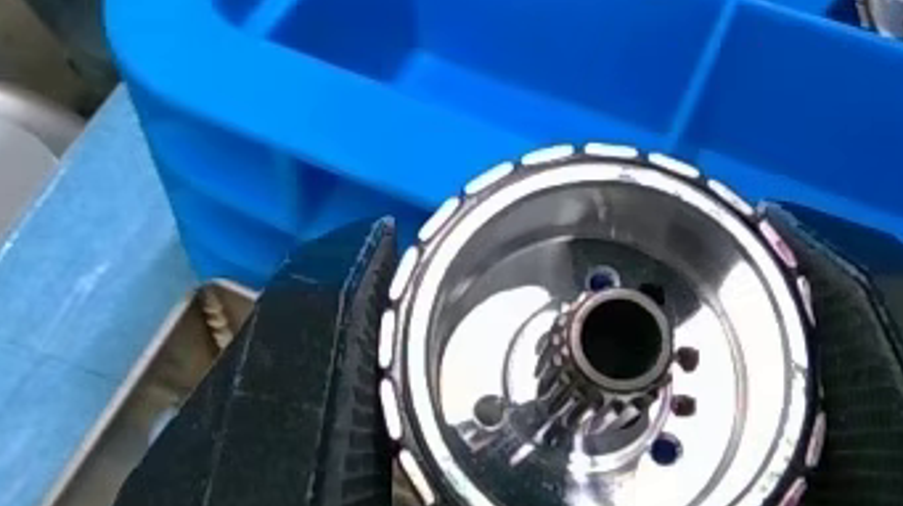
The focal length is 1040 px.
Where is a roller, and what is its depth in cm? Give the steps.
Location: (605, 377)
Edge pixels: (383, 396), (808, 353)
Apparent span = √((808 - 383)² + (396 - 353)²) = 427 px
Real span ≈ 3.3 cm
Distance from the camera = focal length · real span / apparent span = 1040 · 3.3 / 427 = 8.0 cm
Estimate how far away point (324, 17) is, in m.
0.152
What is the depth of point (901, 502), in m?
0.067
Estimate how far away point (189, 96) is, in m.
0.116
